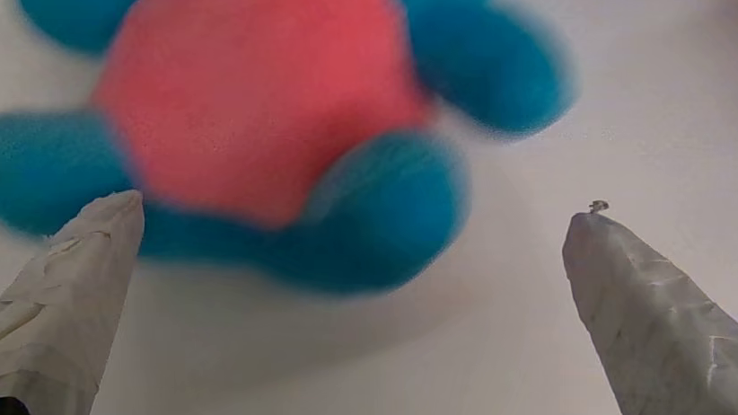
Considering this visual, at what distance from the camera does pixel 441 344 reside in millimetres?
184

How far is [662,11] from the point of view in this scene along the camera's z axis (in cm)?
23.7

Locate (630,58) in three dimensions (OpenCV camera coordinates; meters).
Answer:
(0.094, -0.054, 0.229)

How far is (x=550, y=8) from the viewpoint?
9.33 inches

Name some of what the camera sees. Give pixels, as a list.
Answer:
- teal toy (264, 100)

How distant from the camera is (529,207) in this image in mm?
200

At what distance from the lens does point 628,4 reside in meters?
0.238

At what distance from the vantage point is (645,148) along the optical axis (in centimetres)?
21.4

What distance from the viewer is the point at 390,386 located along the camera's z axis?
17.9cm

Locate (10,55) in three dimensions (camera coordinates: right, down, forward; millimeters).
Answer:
(-143, -61, 222)

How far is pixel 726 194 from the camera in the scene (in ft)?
0.677
